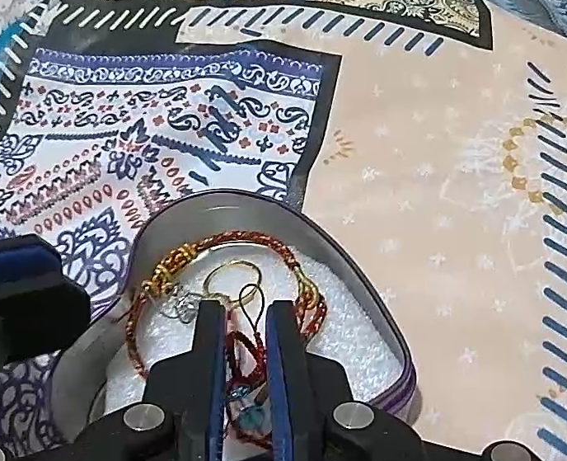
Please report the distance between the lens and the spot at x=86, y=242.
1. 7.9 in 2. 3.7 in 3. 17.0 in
1. 7.9 in
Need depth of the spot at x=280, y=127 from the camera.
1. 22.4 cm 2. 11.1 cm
1. 22.4 cm
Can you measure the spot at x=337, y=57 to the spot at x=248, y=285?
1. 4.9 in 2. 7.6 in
1. 4.9 in
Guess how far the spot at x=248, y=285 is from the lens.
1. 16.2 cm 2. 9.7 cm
1. 16.2 cm
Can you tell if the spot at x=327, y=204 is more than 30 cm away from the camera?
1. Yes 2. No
2. No
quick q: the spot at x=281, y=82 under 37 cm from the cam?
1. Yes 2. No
1. Yes
